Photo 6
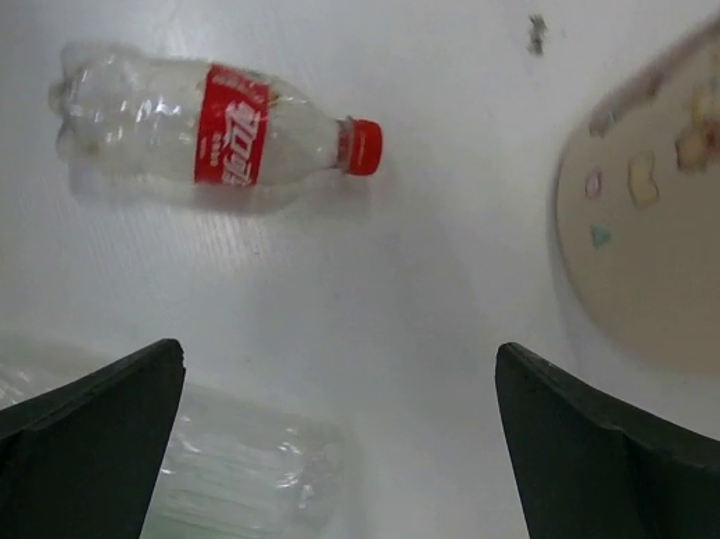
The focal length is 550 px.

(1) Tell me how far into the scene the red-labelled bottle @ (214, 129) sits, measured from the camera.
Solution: 25.3 centimetres
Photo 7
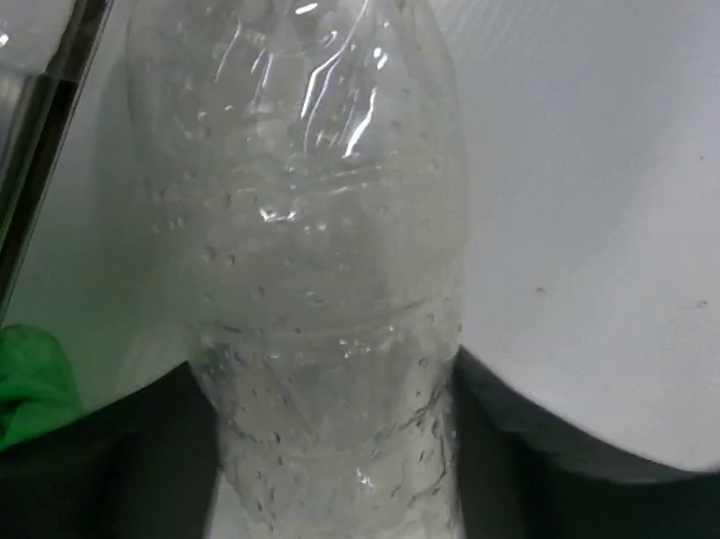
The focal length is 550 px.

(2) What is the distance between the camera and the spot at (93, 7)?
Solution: 11.5 centimetres
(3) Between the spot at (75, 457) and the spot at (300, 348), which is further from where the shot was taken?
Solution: the spot at (300, 348)
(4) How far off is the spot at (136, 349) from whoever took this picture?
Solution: 14.9 centimetres
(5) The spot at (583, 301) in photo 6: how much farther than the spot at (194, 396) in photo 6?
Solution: 5.8 centimetres
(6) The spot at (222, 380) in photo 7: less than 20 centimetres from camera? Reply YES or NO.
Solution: YES
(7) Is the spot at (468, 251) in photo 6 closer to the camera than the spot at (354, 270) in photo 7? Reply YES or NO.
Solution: NO
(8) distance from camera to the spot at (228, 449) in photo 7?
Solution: 14.5 centimetres
